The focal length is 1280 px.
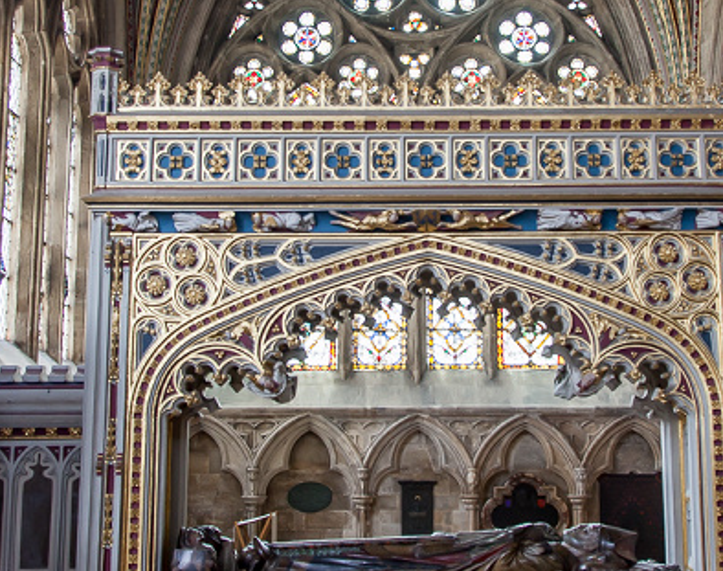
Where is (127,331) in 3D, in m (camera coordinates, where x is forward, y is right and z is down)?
(7.09, -1.28, 0.25)

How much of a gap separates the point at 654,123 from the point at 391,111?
4.88ft

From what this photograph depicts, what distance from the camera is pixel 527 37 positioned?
1814cm

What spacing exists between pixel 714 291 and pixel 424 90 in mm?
1982

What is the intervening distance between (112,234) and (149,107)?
74 cm

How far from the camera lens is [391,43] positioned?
18.2 m

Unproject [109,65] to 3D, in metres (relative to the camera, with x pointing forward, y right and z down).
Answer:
(7.23, -1.43, -1.25)

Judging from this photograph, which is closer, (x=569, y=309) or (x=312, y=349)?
(x=569, y=309)

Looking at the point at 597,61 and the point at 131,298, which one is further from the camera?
the point at 597,61

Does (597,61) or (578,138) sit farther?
(597,61)

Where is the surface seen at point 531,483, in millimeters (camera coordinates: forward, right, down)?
(15514, 2051, 2384)

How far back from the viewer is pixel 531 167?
715cm

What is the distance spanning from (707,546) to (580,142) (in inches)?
90.7

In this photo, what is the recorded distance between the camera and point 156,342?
707 centimetres

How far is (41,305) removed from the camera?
13417 mm

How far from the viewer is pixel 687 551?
737cm

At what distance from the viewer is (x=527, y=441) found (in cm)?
1566

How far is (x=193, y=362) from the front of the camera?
7089 millimetres

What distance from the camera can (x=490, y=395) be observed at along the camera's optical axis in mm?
15885

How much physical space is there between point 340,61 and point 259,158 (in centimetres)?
1114

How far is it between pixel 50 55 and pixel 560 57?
7.64m
